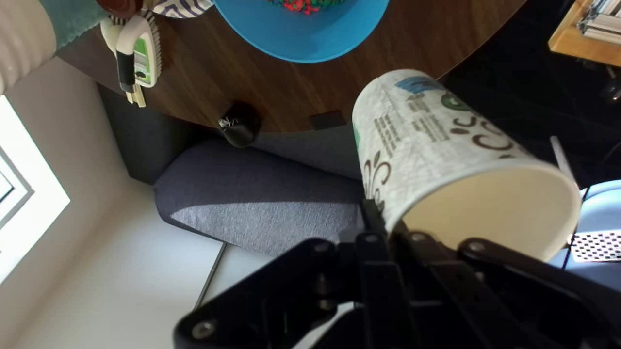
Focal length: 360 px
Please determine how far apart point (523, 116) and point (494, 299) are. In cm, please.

183.7 cm

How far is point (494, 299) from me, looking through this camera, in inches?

3.5 in

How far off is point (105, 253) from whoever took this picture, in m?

1.422 m

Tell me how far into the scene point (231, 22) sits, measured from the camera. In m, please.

0.360 m

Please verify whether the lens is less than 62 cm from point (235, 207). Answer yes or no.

no

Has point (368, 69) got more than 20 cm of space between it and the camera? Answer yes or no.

yes

